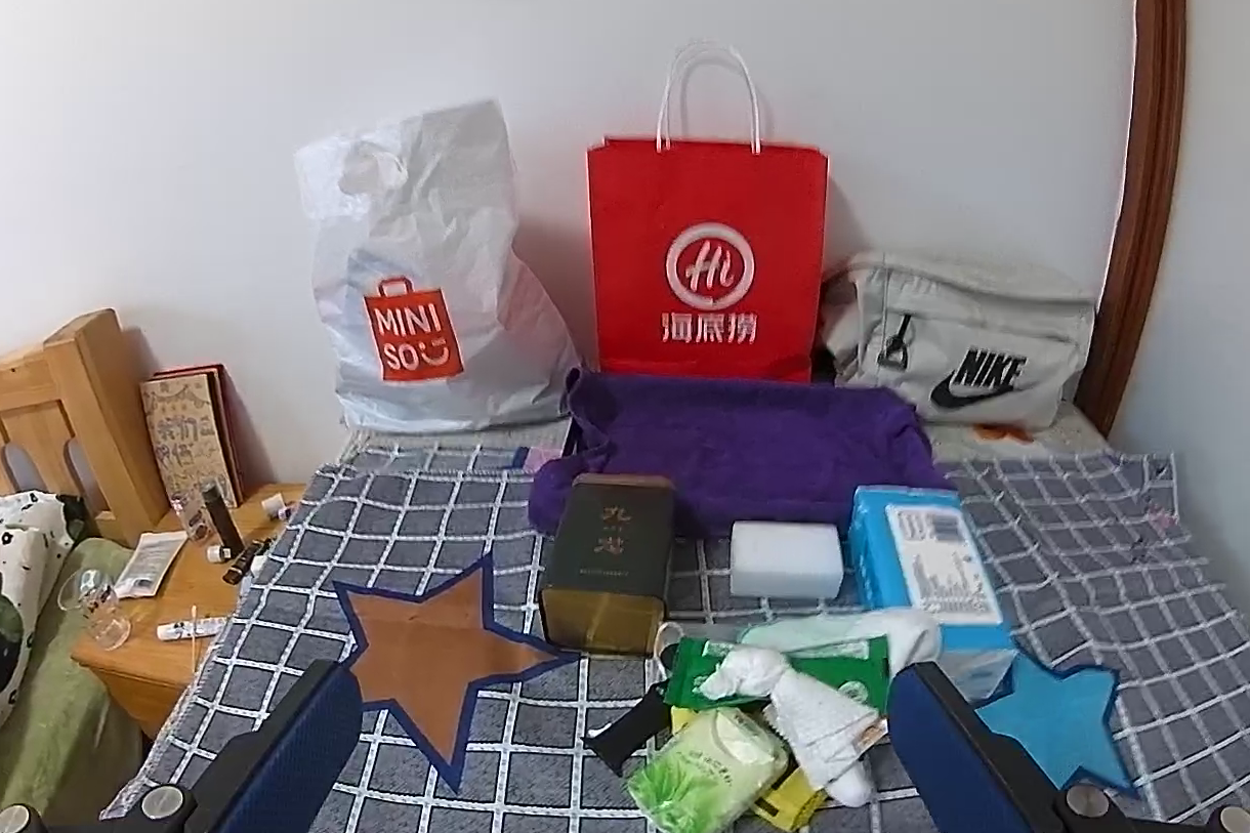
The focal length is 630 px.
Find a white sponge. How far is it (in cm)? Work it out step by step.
Position in the image: (786, 558)
Edge pixels: (730, 560), (844, 564)
Size in the image = √((844 - 730)² + (564 - 560)²) = 114 px
Actual size ≈ 8.4 cm
Depth = focal length × actual size / size in the image = 630 × 8.4 / 114 = 46.4 cm
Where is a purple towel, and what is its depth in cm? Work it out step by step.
Position in the image: (739, 442)
Edge pixels: (563, 453), (934, 462)
Size in the image = √((934 - 563)² + (462 - 453)²) = 371 px
Actual size ≈ 34.5 cm
Depth = focal length × actual size / size in the image = 630 × 34.5 / 371 = 58.6 cm
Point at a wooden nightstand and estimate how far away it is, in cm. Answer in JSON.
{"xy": [156, 655], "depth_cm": 59.0}
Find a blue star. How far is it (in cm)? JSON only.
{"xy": [1060, 716], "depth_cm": 33.7}
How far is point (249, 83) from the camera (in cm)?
54.5
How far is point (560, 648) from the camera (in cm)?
41.9
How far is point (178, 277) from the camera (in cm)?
68.6
